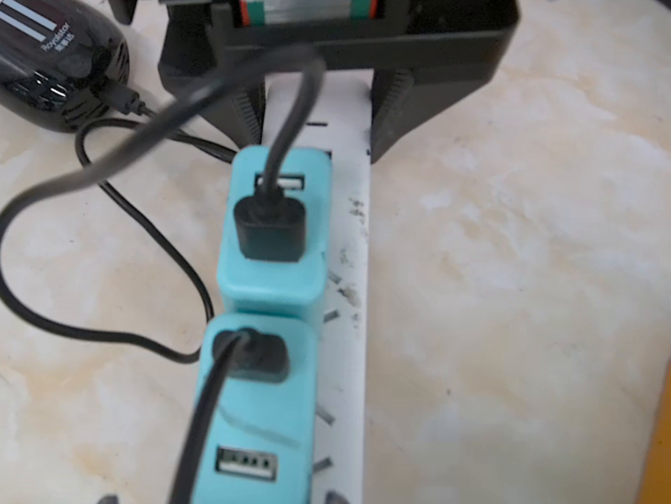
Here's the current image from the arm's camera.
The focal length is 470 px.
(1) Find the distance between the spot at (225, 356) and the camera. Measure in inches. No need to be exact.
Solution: 4in
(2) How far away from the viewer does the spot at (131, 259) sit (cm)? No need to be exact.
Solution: 17cm
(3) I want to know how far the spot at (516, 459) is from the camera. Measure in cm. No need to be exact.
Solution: 17cm
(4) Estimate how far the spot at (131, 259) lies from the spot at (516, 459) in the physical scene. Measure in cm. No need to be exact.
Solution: 15cm
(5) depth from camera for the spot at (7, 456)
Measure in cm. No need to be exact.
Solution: 14cm
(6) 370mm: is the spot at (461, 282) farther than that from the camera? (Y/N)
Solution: N
